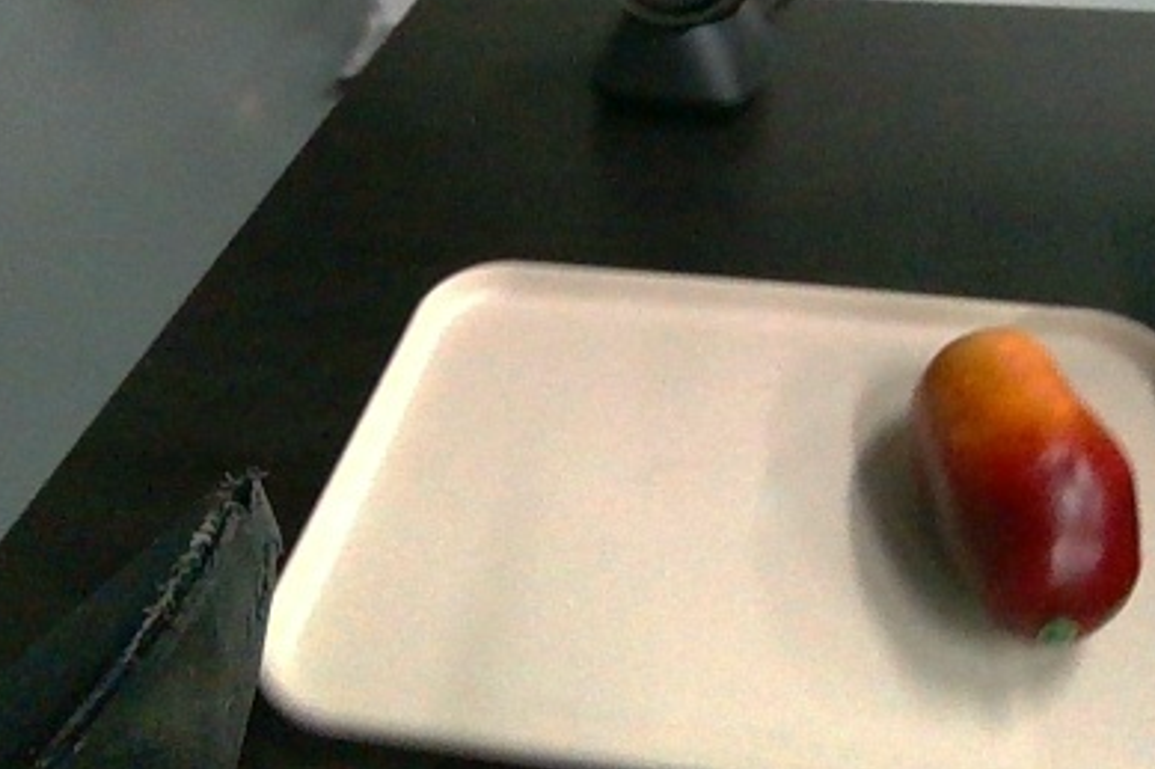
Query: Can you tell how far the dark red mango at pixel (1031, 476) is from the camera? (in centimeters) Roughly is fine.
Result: 35 cm
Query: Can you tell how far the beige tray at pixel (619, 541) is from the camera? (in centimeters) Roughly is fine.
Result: 41 cm
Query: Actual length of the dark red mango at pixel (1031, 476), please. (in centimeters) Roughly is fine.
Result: 11 cm
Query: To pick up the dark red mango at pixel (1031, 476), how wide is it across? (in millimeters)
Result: 60 mm
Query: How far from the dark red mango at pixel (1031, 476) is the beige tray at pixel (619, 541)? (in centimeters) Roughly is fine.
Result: 14 cm
